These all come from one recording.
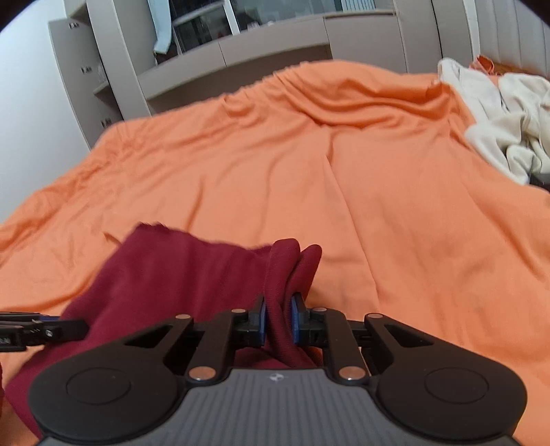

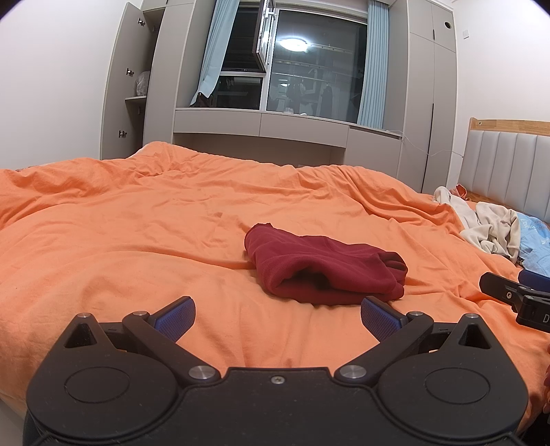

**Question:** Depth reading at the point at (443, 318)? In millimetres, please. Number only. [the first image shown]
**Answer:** 171

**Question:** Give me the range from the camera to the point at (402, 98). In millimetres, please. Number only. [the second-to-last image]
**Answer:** 498

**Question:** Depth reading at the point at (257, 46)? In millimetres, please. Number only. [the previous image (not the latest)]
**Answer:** 1258

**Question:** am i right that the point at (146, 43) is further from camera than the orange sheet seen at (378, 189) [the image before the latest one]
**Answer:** yes

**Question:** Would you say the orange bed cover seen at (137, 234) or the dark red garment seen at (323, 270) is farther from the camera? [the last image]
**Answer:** orange bed cover

